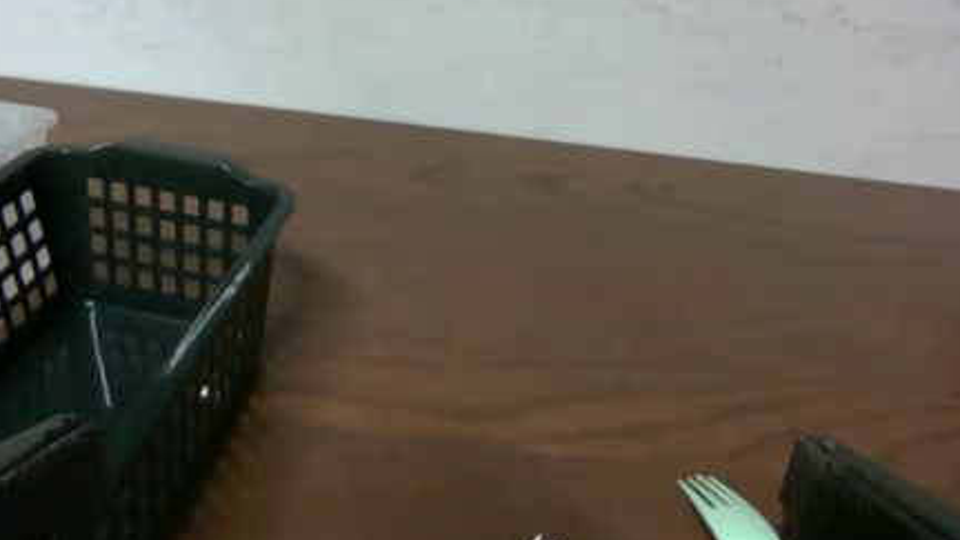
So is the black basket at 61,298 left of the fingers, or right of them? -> To line up with the black basket at 61,298, the gripper must shift left.
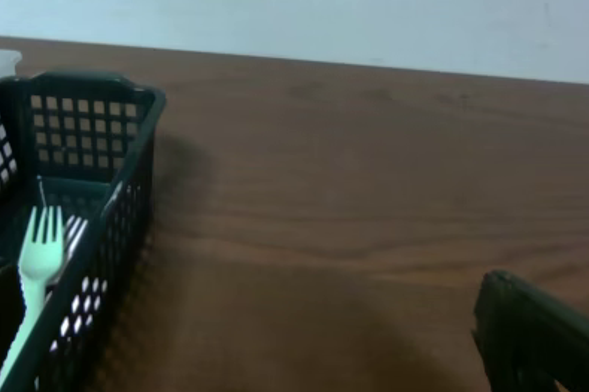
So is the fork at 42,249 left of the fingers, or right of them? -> To line up with the fork at 42,249, the gripper must shift left.
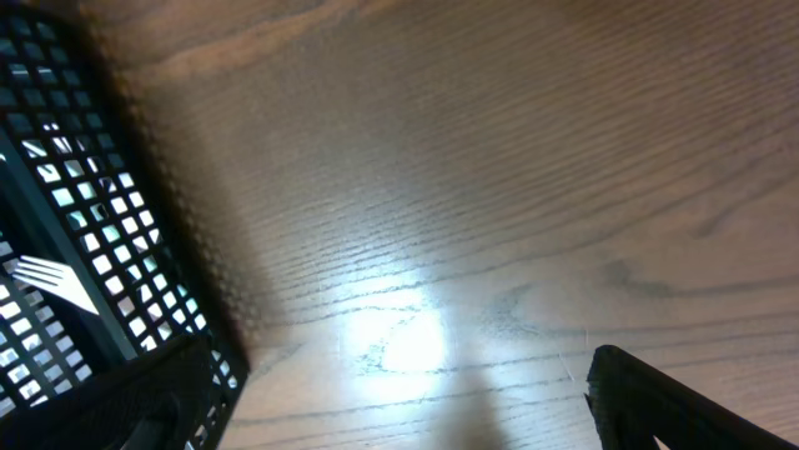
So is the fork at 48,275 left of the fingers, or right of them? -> To line up with the fork at 48,275, the gripper must shift left.
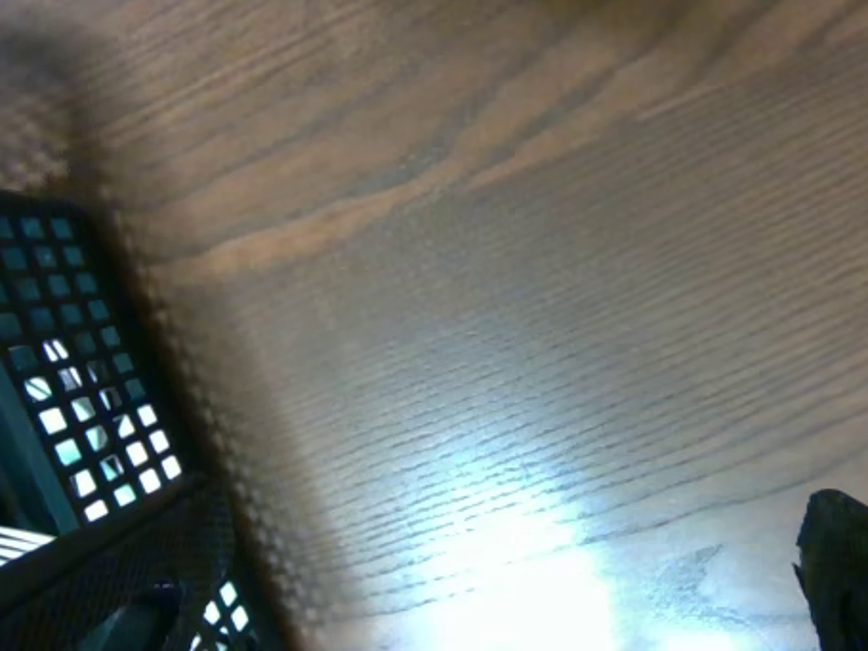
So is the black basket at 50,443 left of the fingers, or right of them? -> To line up with the black basket at 50,443, the gripper must shift left.
